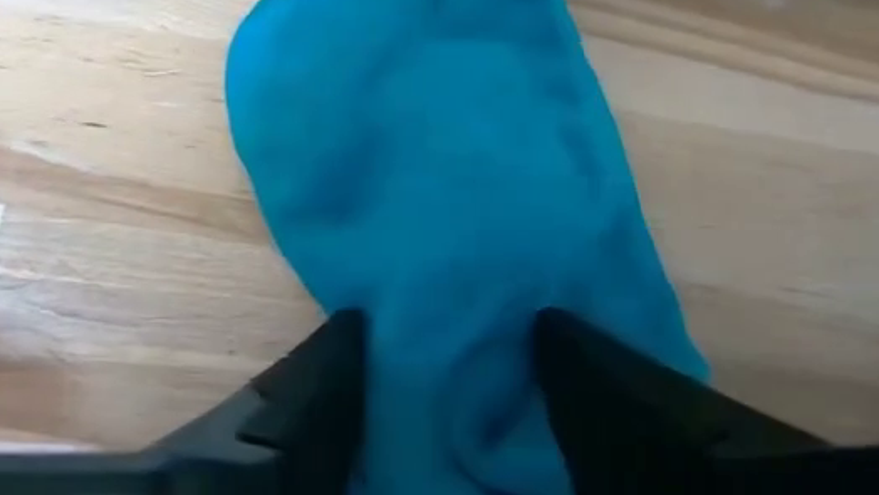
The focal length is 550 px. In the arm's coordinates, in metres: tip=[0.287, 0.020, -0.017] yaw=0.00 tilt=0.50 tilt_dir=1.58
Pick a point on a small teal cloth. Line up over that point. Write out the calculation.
Small teal cloth: at (430, 170)
Where the gripper would land: (459, 332)
Offset right in the image ≈ -0.006 m
Offset up in the image ≈ 0.032 m
Image right, in the arm's axes = (cos(yaw), sin(yaw)) = (cos(0.00), sin(0.00)) = (1.000, 0.000)
Image up, in the arm's axes = (-sin(yaw), cos(yaw)) = (0.000, 1.000)
Move = offset right · image right + offset up · image up = -0.006 · (1.000, 0.000) + 0.032 · (0.000, 1.000) = (-0.006, 0.032) m
Goal = tip + move = (0.287, 0.020) + (-0.006, 0.032) = (0.281, 0.052) m
Length of the move = √((-0.006)² + 0.032²) = 0.033 m
Already lined up (within 0.02 m)? 0.033 ≥ 0.02, so no
